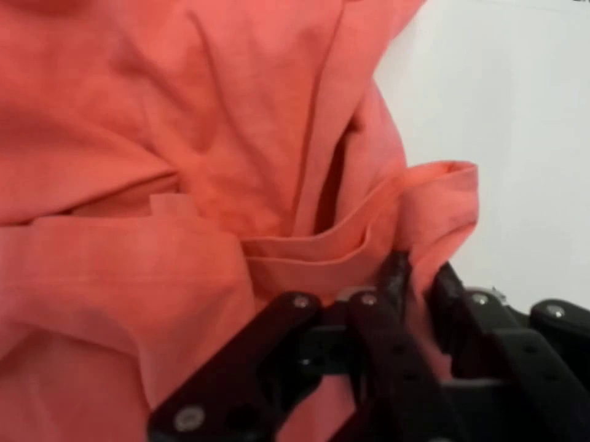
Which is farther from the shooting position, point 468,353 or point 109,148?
point 109,148

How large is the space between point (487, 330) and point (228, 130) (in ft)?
0.389

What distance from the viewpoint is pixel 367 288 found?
13.4cm

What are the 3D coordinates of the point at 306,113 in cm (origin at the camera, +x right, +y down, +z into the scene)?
(0.5, -4.1, 17.4)

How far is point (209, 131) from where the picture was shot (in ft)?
0.580

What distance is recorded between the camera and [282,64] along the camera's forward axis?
0.170 metres

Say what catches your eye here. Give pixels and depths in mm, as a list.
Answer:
- shirt (219, 142): 178 mm

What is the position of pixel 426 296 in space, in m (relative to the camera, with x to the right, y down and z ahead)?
(0.043, 0.025, 0.144)

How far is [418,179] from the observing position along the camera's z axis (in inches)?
6.18

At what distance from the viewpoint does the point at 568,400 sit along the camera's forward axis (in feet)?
0.255

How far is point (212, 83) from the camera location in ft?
0.571

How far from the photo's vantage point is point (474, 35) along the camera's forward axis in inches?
8.11

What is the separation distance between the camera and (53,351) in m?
0.173

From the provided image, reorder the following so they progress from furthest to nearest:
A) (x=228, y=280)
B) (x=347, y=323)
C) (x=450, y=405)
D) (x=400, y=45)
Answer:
(x=400, y=45) > (x=228, y=280) > (x=347, y=323) > (x=450, y=405)

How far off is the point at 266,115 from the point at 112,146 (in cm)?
5.7

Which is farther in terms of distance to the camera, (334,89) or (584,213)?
(584,213)

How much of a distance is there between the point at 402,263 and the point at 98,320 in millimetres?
100

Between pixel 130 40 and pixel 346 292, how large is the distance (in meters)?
0.117
